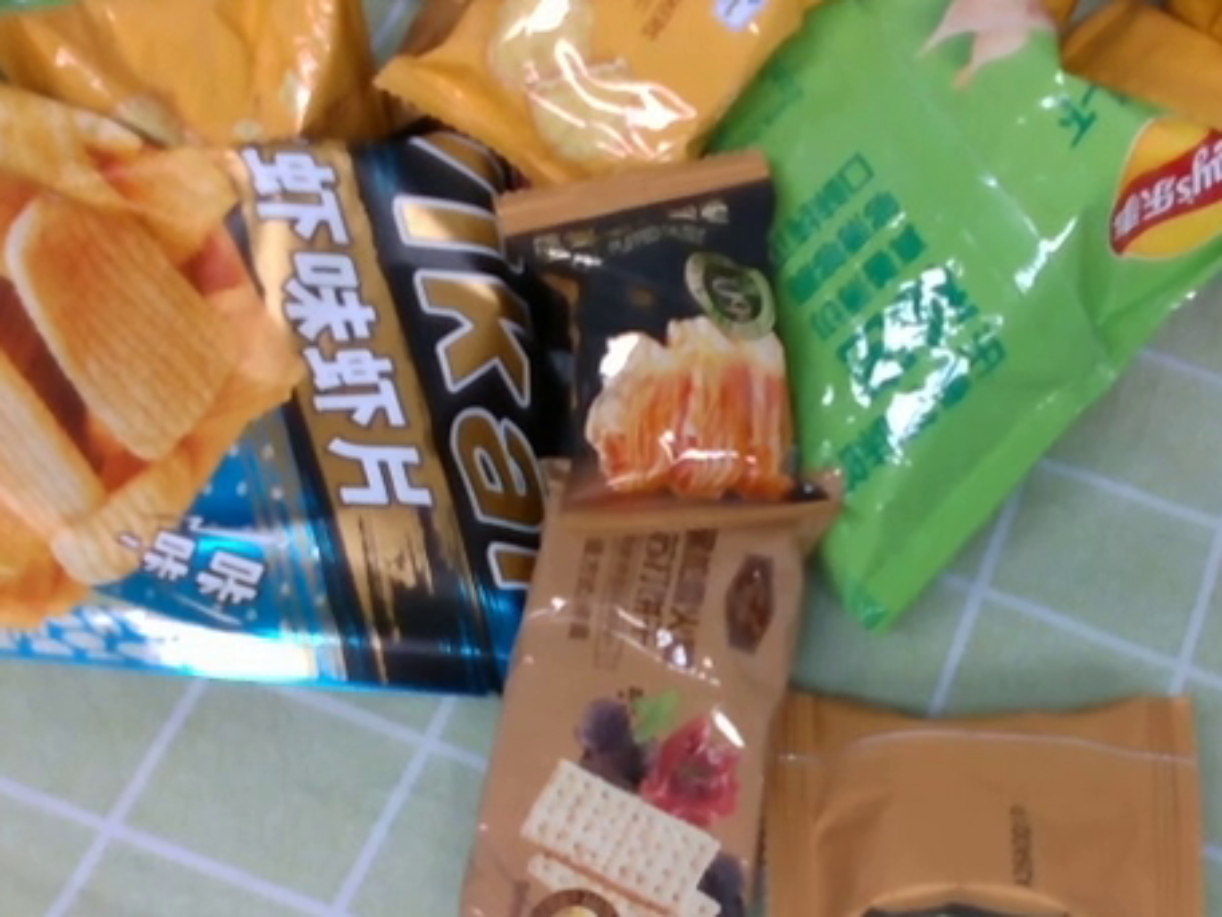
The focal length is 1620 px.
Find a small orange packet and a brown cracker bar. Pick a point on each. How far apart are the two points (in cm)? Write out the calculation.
Small orange packet: pixel (979, 827), depth ≈ 30.3 cm
Brown cracker bar: pixel (623, 821), depth ≈ 30.2 cm
Gap across the image ≈ 6.6 cm
Depth gap = 30.3 − 30.2 = 0.1 cm
Total distance = √(gap across the image² + depth gap²) = √(6.6² + 0.1²) = 6.6 cm
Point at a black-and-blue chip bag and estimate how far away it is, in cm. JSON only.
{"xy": [336, 392], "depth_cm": 31.8}
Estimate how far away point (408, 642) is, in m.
0.32
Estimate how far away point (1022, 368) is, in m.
0.33
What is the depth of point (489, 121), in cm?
34.1
